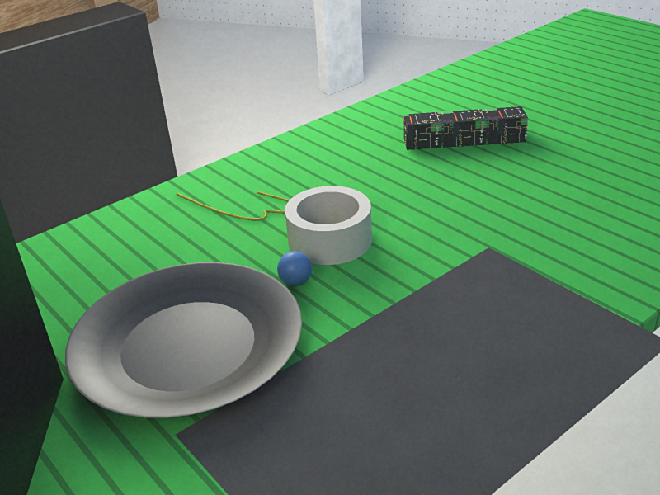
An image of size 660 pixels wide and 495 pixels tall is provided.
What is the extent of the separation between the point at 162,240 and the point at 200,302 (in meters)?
0.153

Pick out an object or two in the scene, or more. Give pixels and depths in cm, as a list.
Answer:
- box [464, 128]: 112.1 cm
- ball [294, 268]: 85.2 cm

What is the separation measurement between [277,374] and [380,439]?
0.131 m

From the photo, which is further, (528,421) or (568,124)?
(568,124)

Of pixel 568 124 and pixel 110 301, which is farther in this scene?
pixel 568 124

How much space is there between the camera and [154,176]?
2542 millimetres

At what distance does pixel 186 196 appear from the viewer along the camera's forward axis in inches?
41.59

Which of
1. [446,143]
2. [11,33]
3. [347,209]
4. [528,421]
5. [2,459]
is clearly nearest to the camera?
[2,459]

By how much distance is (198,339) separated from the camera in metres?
0.804

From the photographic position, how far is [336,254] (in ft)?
2.955

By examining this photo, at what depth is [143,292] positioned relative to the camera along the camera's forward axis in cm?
86.1

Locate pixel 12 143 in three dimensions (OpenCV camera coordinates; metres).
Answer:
(-0.905, -0.298, 2.182)

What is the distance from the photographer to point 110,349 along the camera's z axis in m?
0.794

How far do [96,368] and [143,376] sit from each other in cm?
4.8

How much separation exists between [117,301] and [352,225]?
27.8 centimetres

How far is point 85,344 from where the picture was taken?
789mm

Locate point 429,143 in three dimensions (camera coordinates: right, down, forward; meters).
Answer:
(0.147, -0.153, 1.134)

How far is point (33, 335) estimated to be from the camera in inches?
27.64
